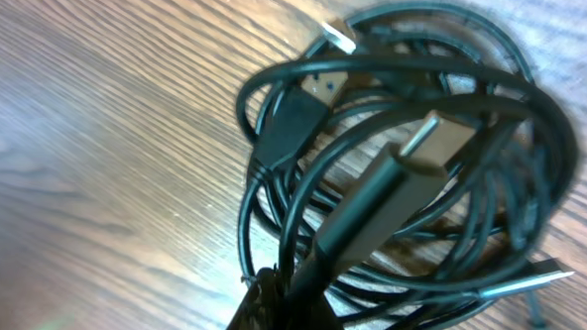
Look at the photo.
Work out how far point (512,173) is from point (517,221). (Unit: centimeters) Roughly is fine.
2 centimeters
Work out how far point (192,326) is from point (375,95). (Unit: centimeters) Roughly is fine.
18 centimeters
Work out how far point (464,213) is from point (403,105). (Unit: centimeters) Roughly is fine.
6 centimeters
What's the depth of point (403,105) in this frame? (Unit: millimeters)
131 millimeters
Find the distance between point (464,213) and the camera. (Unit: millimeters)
140 millimeters
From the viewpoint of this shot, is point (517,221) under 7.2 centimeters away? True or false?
false
